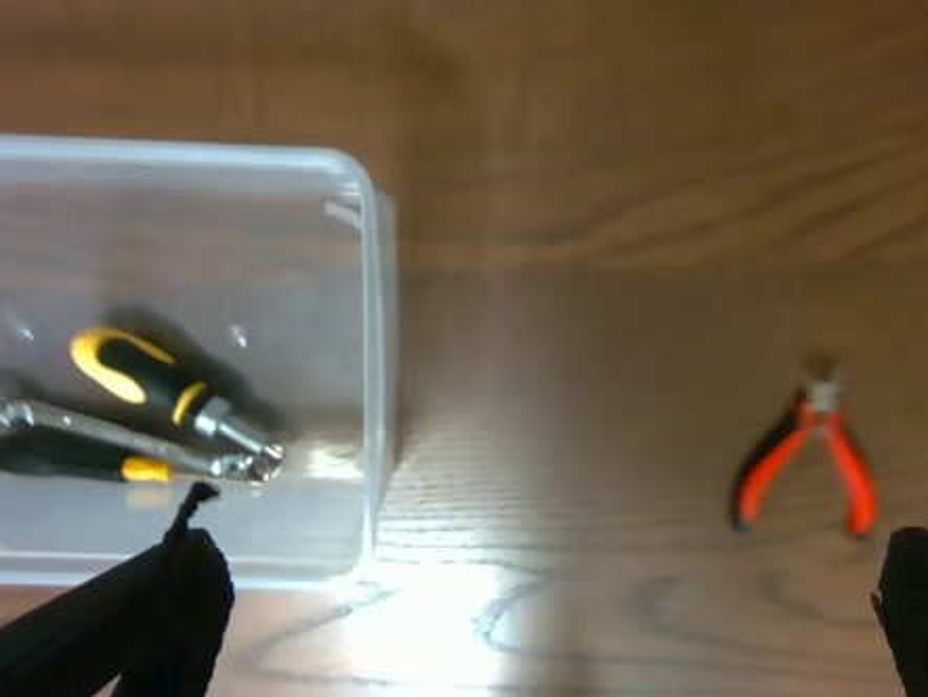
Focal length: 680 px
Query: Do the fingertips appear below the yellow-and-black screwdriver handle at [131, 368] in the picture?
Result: yes
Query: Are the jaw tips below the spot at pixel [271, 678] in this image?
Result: no
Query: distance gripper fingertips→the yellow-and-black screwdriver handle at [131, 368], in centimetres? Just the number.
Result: 33.9
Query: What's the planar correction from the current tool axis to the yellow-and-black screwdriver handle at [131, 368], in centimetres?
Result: left 22.0, down 9.1
